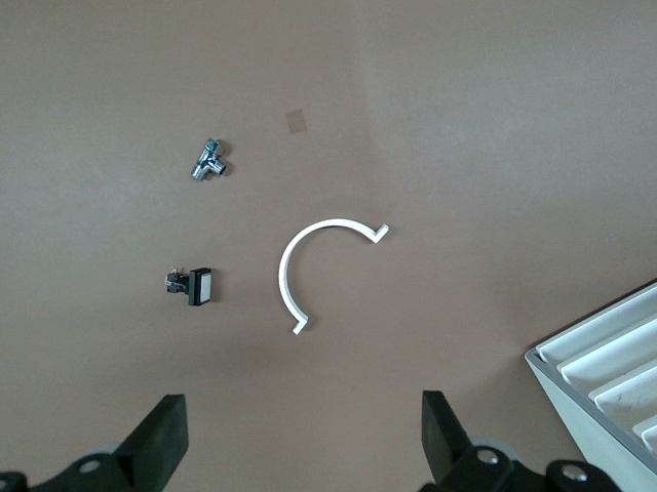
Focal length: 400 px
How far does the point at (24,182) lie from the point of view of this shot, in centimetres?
approx. 57.7 centimetres
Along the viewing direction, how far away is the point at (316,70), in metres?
approx. 0.538 metres
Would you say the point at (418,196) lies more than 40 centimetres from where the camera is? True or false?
true
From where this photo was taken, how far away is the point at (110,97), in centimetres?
approx. 55.6 centimetres
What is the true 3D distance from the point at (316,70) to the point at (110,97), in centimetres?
approx. 29.4 centimetres
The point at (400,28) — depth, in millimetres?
approx. 527 millimetres
